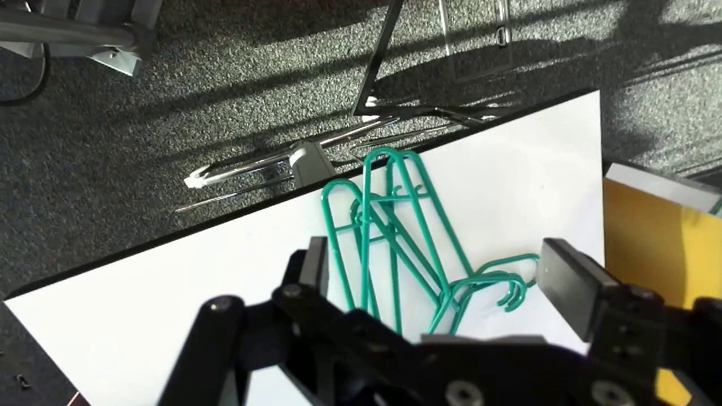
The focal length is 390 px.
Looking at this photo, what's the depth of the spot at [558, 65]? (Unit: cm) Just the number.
126.7
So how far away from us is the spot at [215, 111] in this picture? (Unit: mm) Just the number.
1093
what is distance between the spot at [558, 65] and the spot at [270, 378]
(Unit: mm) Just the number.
1276
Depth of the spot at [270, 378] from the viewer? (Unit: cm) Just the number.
54.1
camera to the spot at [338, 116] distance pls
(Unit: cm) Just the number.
117.3
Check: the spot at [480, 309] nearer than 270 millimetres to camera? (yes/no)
no
